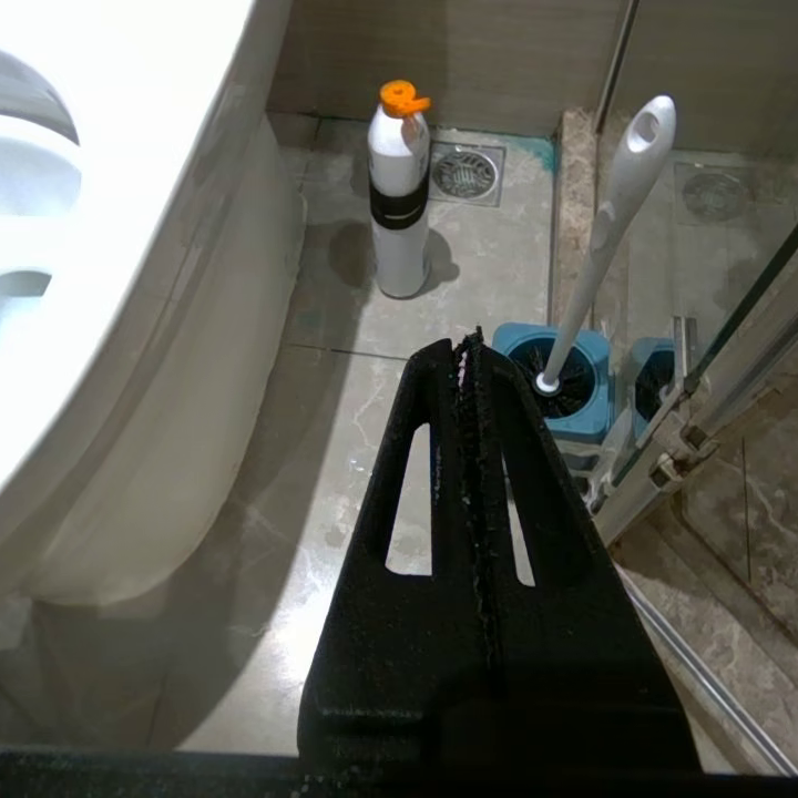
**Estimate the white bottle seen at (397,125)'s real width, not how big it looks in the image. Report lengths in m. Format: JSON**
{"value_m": 0.055}

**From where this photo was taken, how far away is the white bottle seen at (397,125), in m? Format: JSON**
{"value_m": 0.617}

